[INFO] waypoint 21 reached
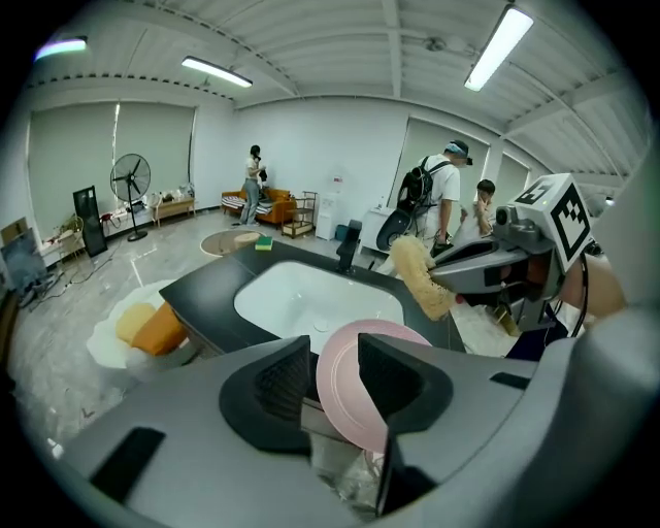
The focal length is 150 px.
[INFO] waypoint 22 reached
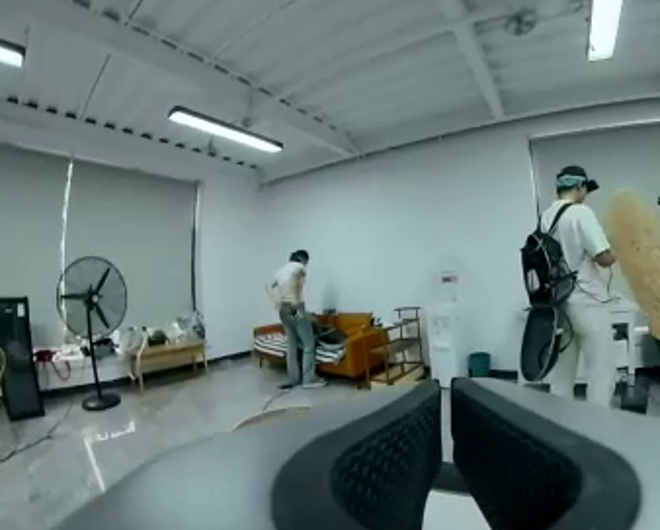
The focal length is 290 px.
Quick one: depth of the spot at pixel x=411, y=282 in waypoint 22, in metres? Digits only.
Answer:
3.15
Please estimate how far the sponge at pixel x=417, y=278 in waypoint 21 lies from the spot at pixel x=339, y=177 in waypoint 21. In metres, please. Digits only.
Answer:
2.65
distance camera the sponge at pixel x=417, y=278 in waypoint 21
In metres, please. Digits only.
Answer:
0.14
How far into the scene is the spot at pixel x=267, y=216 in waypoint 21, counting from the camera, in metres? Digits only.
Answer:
2.66
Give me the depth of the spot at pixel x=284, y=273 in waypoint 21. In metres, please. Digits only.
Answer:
0.52
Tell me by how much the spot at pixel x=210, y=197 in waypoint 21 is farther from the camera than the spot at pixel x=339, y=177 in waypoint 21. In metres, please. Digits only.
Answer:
0.63
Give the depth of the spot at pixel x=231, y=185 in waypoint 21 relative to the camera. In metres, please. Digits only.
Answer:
3.32
